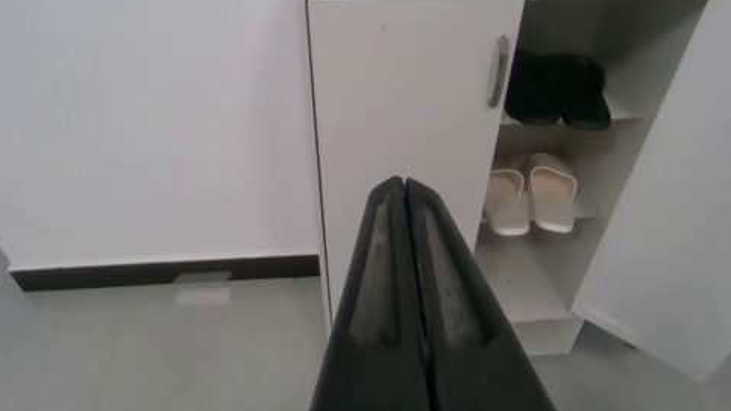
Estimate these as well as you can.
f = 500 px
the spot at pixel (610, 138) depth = 947 millimeters
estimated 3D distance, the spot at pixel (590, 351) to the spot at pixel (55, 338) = 1331 millimeters
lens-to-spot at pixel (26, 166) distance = 1064 millimeters
